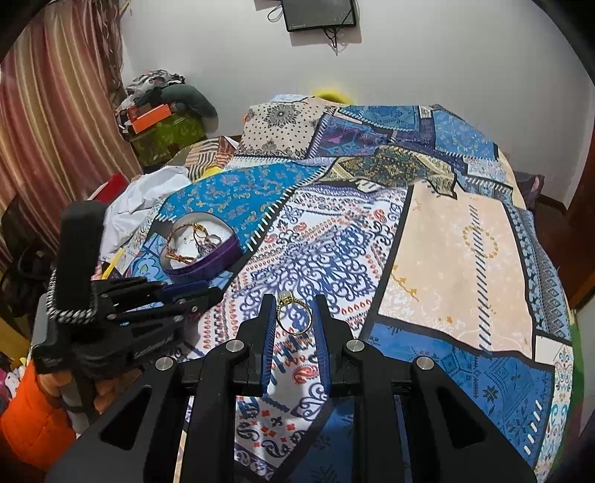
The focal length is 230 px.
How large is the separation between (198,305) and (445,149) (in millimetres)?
642

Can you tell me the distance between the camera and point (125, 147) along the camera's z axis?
133.1 centimetres

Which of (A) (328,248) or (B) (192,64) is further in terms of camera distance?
(B) (192,64)

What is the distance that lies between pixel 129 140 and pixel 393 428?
196.6 centimetres

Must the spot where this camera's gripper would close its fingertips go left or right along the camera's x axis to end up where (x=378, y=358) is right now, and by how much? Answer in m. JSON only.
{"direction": "right", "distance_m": 0.030}

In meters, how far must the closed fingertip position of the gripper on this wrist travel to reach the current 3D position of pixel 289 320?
0.040

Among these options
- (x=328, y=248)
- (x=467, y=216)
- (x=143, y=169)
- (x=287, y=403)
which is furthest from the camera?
(x=143, y=169)

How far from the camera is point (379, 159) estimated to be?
0.389 metres

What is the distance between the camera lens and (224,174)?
398 millimetres

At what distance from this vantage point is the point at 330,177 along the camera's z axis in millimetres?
385

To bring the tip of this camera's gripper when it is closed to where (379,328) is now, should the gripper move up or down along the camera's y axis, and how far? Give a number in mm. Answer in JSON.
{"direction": "down", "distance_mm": 21}

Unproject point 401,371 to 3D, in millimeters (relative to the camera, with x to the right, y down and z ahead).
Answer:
(39, 44, 65)

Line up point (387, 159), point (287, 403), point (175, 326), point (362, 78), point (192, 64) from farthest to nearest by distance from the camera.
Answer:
1. point (192, 64)
2. point (362, 78)
3. point (387, 159)
4. point (175, 326)
5. point (287, 403)

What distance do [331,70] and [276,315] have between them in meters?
1.453

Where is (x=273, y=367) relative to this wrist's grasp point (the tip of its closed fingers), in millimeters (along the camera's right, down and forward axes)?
(-12, 44, 8)

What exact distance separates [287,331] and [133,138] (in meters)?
1.800

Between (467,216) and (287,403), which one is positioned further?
(467,216)

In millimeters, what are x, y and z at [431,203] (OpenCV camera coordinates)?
(176, -52, 243)

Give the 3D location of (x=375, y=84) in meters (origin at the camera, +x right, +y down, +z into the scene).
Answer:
(0.503, -0.948, 1.031)

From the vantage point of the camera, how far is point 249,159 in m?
0.585

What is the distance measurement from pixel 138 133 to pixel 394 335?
1776mm

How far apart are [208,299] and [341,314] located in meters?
0.114

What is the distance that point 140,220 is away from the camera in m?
0.639

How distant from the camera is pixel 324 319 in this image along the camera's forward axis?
9.6 centimetres

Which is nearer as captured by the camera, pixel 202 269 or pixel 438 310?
pixel 438 310

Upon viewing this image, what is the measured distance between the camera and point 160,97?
1121mm

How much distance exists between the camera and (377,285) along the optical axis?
0.173 meters
